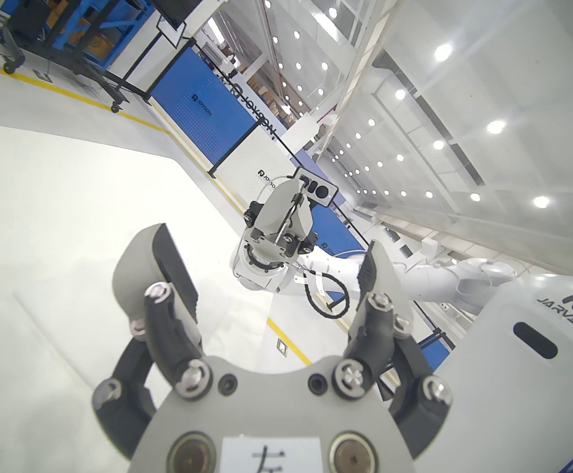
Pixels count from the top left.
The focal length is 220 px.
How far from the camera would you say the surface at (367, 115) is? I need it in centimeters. 617.6 centimeters
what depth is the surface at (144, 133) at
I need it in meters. 2.360 meters
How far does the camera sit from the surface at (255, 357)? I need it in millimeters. 457 millimeters
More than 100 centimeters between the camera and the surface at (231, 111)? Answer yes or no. yes
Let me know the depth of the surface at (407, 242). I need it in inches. 277.2 inches
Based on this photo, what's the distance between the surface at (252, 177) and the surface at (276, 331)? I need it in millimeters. 2258 millimeters
